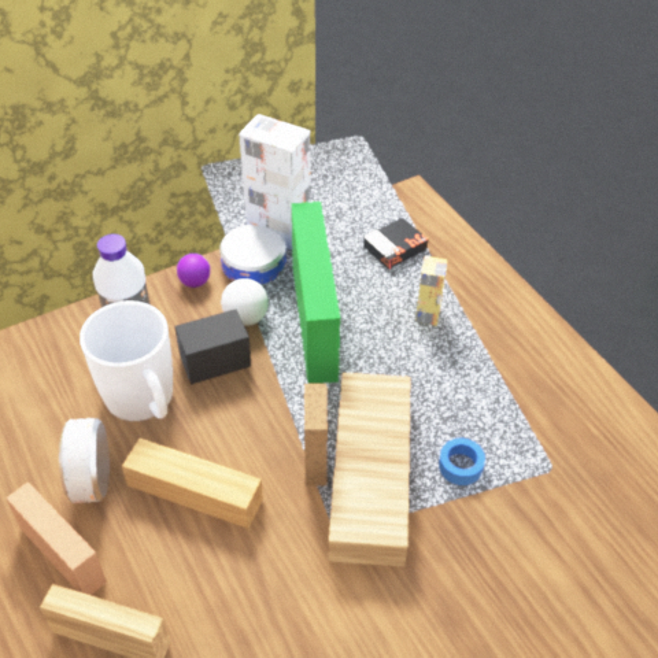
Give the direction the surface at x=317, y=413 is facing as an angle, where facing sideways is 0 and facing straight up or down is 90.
Around 90 degrees.
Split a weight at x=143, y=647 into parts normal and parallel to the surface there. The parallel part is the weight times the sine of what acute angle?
Around 89 degrees.
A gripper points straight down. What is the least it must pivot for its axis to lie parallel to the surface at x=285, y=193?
Around 0 degrees.
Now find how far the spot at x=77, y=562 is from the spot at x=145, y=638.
Around 9.9 centimetres.
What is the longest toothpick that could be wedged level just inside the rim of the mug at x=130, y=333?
Around 8.6 centimetres.
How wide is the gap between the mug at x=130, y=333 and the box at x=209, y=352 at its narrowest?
Around 1.5 centimetres.
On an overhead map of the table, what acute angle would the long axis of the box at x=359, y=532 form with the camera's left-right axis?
Around 86 degrees.
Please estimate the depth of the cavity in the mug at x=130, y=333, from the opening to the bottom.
Around 10.3 centimetres.
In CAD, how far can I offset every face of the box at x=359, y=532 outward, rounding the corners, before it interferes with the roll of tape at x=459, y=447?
Around 3.5 centimetres.
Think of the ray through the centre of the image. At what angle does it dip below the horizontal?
Around 48 degrees.
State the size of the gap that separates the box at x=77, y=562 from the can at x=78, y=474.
Around 2.1 centimetres.
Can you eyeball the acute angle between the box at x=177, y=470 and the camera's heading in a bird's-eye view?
Around 70 degrees.
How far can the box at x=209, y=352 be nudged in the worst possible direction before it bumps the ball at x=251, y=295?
Around 0.5 centimetres.
